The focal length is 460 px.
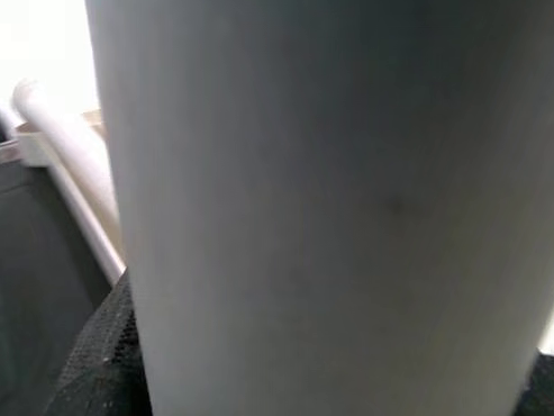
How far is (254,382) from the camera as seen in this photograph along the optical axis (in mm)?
65

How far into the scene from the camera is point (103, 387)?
0.062 m

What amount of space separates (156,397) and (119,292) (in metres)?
0.020

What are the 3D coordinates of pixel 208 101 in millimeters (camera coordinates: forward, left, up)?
(51, 8, 12)

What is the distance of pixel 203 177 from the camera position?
0.054 meters

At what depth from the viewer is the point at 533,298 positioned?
0.062 m

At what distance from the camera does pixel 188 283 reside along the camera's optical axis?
0.203 ft

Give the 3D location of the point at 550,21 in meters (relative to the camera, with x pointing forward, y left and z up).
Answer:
(0.048, -0.028, 0.020)

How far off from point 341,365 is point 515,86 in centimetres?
4.0

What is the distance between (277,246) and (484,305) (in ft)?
0.090

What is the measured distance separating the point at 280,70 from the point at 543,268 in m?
0.041

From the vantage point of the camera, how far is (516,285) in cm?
5.9

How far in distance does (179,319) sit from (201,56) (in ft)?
0.121

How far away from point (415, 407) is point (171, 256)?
0.040 m

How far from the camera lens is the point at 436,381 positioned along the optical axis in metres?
0.064

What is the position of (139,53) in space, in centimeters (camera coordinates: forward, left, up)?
(5.2, 1.6, 1.8)

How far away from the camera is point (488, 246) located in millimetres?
55

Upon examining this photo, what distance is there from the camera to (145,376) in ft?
0.215
